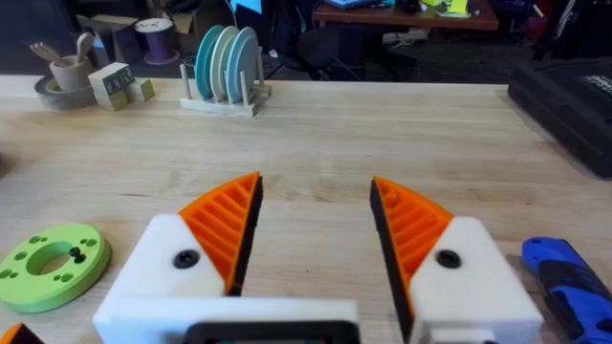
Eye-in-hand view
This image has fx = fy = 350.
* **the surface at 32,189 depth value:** 16.1 in
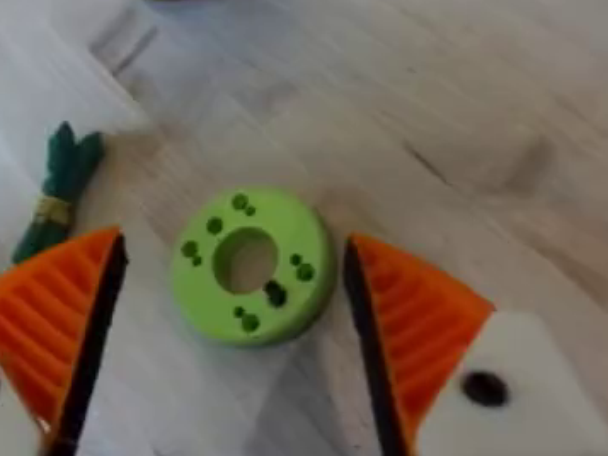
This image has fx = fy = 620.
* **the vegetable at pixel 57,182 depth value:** 15.2 in
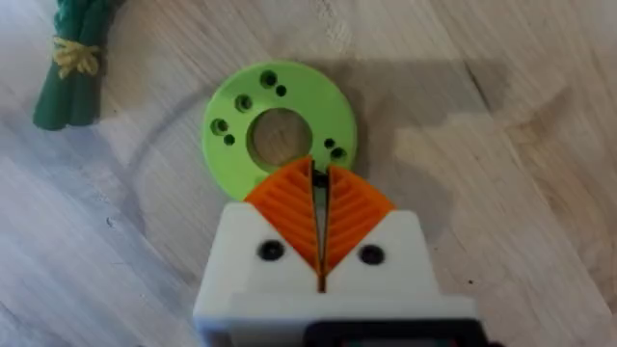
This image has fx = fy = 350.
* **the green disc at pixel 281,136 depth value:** 8.5 in
